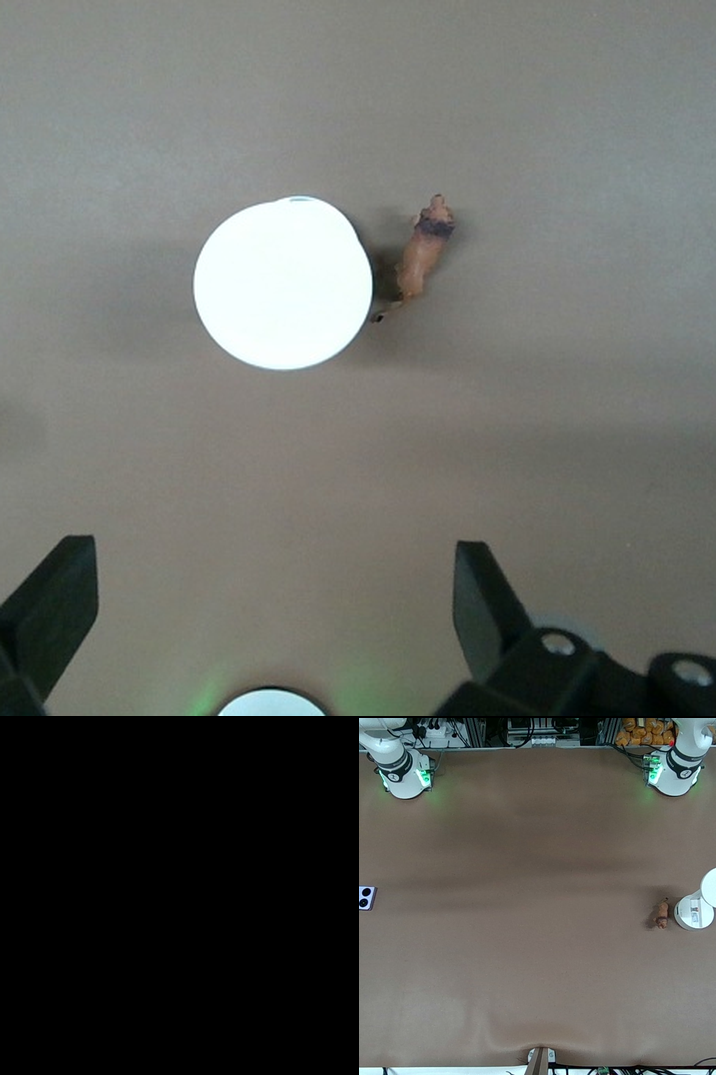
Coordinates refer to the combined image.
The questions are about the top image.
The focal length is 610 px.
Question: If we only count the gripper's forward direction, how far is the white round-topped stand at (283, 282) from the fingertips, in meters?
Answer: 0.238 m.

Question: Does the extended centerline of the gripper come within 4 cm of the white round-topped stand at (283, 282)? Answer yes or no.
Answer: No.

